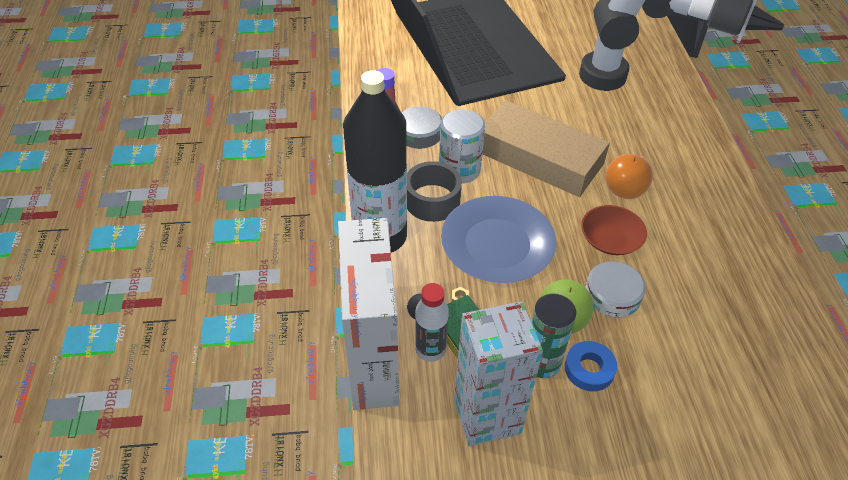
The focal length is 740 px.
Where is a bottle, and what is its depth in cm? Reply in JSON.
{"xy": [377, 158], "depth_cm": 101.1}
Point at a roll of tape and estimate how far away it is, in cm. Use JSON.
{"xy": [586, 376], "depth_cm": 100.9}
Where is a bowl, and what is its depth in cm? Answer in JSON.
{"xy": [614, 230], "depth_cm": 120.4}
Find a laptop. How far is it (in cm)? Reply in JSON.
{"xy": [477, 48], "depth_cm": 151.2}
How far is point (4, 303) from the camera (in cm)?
186.2
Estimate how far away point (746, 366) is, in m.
1.044
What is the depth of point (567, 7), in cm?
164.0
